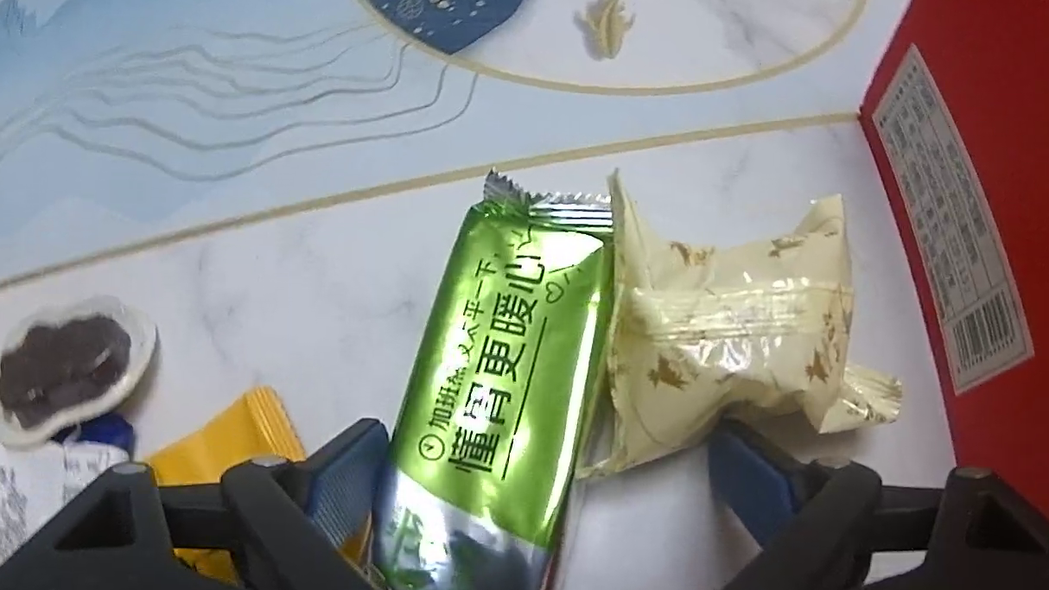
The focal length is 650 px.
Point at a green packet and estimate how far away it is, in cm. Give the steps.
Location: (500, 400)
Endpoints: (411, 374), (589, 423)
Size in pixels = sqrt((589 - 411)^2 + (423 - 374)^2) = 185 px
Physical size: about 3.9 cm
Depth = focal length * physical size / size in pixels = 650 * 3.9 / 185 = 13.7 cm
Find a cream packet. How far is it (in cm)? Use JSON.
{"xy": [740, 330], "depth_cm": 12.9}
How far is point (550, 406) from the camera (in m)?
0.130
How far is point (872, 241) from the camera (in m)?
0.188
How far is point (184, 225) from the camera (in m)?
0.193
